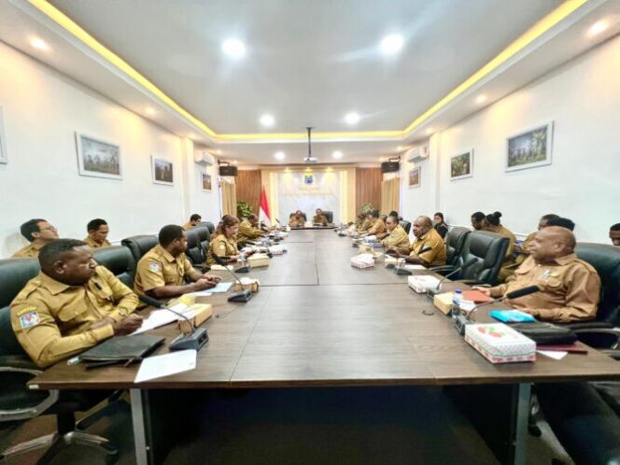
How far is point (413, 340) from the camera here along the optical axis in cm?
118

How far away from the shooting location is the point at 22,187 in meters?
2.62

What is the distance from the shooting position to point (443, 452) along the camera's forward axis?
141 centimetres

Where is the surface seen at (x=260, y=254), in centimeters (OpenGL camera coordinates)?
(-58, -25, -306)

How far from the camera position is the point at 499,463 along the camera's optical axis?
4.30 feet

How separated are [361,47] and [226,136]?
4.51m

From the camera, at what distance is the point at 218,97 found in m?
4.21

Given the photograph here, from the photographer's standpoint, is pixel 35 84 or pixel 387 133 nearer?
pixel 35 84

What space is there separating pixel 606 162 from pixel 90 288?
14.7 ft

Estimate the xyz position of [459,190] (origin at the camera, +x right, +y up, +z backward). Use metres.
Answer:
(3.01, 0.85, -5.35)

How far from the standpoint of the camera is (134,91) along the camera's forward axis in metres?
3.58

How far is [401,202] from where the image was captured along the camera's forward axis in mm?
8672

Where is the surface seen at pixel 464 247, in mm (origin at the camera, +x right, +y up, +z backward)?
(1610, -161, -2771)

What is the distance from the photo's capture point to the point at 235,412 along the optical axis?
173 centimetres

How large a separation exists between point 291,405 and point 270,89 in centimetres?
393

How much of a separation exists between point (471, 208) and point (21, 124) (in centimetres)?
633

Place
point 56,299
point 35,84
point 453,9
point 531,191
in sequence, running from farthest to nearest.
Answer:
1. point 531,191
2. point 35,84
3. point 453,9
4. point 56,299

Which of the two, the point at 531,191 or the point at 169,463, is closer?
the point at 169,463

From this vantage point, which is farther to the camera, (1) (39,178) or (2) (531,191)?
(2) (531,191)

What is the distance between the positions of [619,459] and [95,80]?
5.05m

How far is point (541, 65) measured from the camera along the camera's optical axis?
3066mm

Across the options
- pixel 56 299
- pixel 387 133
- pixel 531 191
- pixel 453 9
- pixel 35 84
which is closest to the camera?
pixel 56 299

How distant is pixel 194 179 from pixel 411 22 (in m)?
5.46
